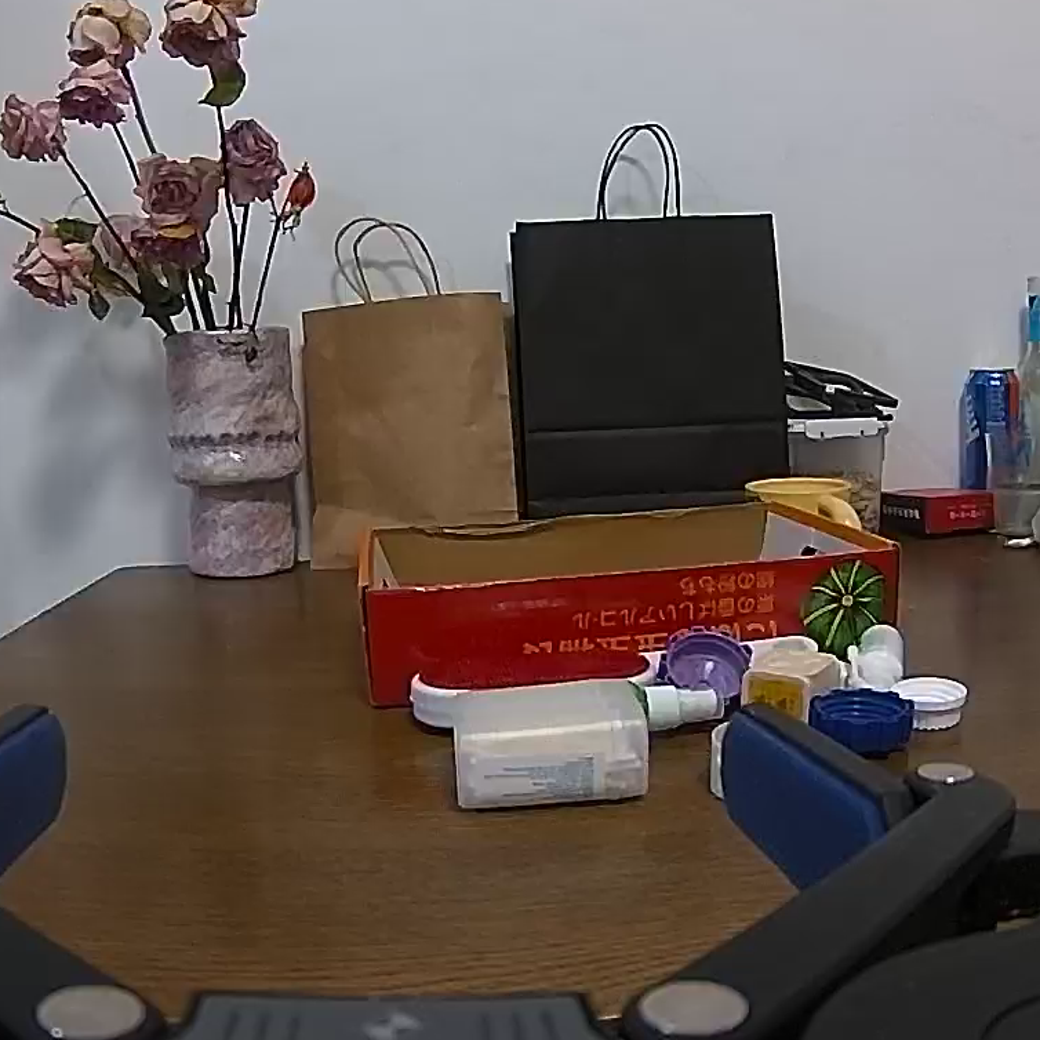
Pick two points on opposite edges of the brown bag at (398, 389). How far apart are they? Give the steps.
True size: about 20.9 cm
Opposite edges: (304, 395), (508, 384)
Size in the image = sqrt((508 - 304)^2 + (395 - 384)^2) = 204 px
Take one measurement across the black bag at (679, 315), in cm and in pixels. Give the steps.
True size: about 25.5 cm
Opposite edges: (516, 325), (779, 309)
Size in the image = sqrt((779 - 516)^2 + (325 - 309)^2) = 263 px
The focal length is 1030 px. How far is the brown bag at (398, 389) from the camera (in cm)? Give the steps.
Distance from the camera = focal length * true size / size in the image = 1030 * 20.9 / 204 = 105.5 cm
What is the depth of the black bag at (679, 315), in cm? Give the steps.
Distance from the camera = focal length * true size / size in the image = 1030 * 25.5 / 263 = 99.9 cm
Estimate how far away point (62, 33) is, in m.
1.079
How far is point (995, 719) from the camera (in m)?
0.464
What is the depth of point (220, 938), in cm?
33.7
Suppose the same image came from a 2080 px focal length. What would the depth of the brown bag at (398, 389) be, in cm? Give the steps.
Distance from the camera = focal length * true size / size in the image = 2080 * 20.9 / 204 = 213.1 cm
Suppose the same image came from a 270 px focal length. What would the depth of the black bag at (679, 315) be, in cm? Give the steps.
Distance from the camera = focal length * true size / size in the image = 270 * 25.5 / 263 = 26.2 cm
